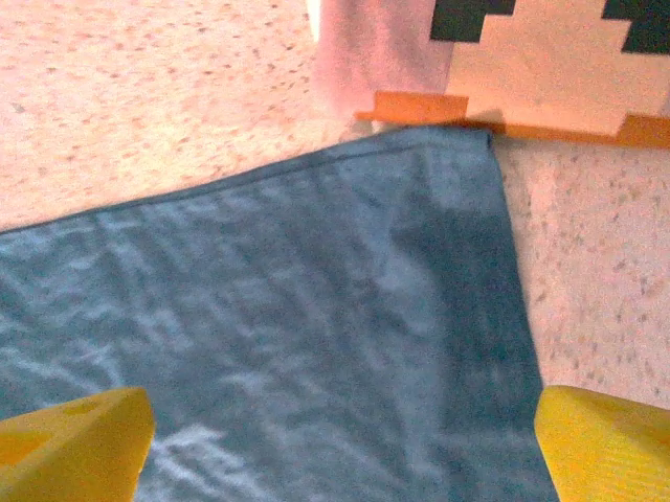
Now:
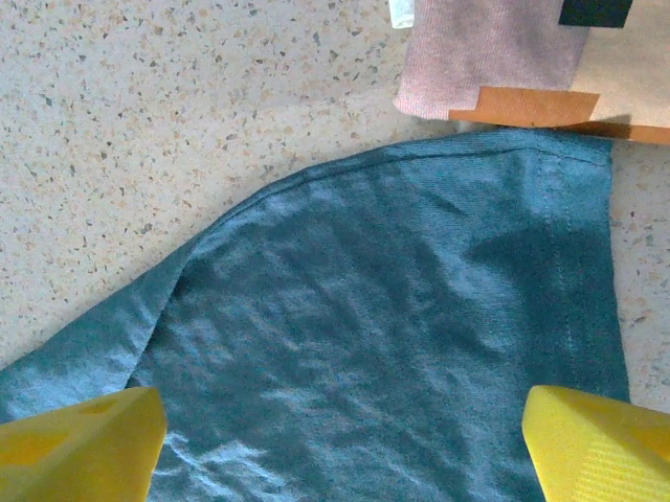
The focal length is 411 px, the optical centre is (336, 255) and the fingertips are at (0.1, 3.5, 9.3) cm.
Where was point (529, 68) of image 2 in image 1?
[411, 76]
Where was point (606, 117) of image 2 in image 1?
[477, 114]
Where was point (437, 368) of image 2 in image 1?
[374, 350]
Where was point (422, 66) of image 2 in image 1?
[327, 75]
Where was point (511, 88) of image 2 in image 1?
[399, 92]
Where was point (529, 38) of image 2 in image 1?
[408, 51]
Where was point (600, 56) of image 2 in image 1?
[465, 66]
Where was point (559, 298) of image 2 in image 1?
[471, 282]
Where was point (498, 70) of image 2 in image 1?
[387, 77]
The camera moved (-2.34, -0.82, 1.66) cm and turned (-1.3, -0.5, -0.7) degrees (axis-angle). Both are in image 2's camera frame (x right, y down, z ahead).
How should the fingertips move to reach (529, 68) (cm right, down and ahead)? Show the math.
Match in image 1: (411, 76)
Lens distortion: small
Corrected for the turn = (411, 76) rotated by (1.3, 0.5, 0.7) degrees = (418, 65)
Shift in x = 418 − 529 = -111 px
Pixels from centre = 418 − 336 = 82 px
Depth = (focal length × move right − pixels from centre × move ahead) ÷ shift = (411 × (-2.34) − 82 × 1.66) ÷ (-111) = (-961.74 − 136.12) ÷ (-111) = -1097.86 ÷ (-111) = 9.9 cm
Right of the camera = (x − centre x) × depth ÷ focal length = (529 − 336) × 9.9 ÷ 411 = 4.6 cm
Down from the camera = (y − centre y) × depth ÷ focal length = (68 − 255) × 9.9 ÷ 411 = -4.5 cm
From the fingertips = (right, down, depth) − fingertips = (4.6, -4.5, 9.9) − (0.1, 3.5, 9.3) = (4.5, -8.0, 0.6) cm
Between the fingers? no
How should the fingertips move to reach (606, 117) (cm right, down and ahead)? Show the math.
Match in image 1: (477, 114)
Lens distortion: small
Corrected for the turn = (477, 114) rotated by (1.3, 0.5, 0.7) degrees = (484, 105)
Shift in x = 484 − 606 = -122 px
Pixels from centre = 484 − 336 = 148 px
Depth = (focal length × move right − pixels from centre × move ahead) ÷ shift = (411 × (-2.34) − 148 × 1.66) ÷ (-122) = (-961.74 − 245.68) ÷ (-122) = -1207.42 ÷ (-122) = 9.9 cm
Right of the camera = (x − centre x) × depth ÷ focal length = (606 − 336) × 9.9 ÷ 411 = 6.5 cm
Down from the camera = (y − centre y) × depth ÷ focal length = (117 − 255) × 9.9 ÷ 411 = -3.3 cm
From the fingertips = (right, down, depth) − fingertips = (6.5, -3.3, 9.9) − (0.1, 3.5, 9.3) = (6.4, -6.8, 0.6) cm
Between the fingers? no
